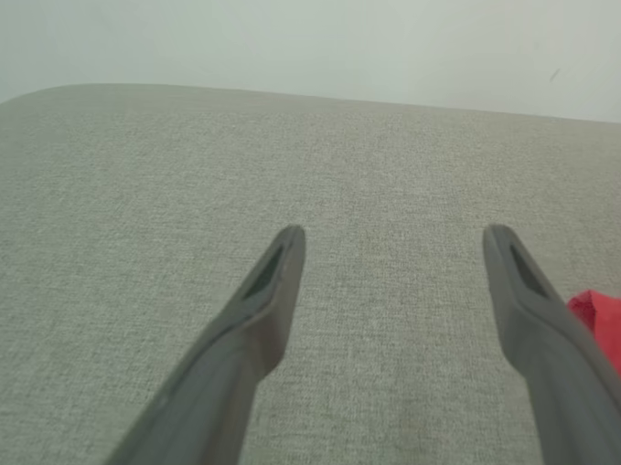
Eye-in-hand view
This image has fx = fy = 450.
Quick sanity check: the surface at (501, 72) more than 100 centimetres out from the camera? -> no
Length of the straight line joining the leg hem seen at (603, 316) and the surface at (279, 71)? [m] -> around 0.547 metres
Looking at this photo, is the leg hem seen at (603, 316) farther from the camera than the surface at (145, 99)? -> no
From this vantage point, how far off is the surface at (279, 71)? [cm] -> around 62.9 centimetres
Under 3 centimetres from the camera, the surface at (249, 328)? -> no
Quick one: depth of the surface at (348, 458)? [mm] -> around 167 millimetres
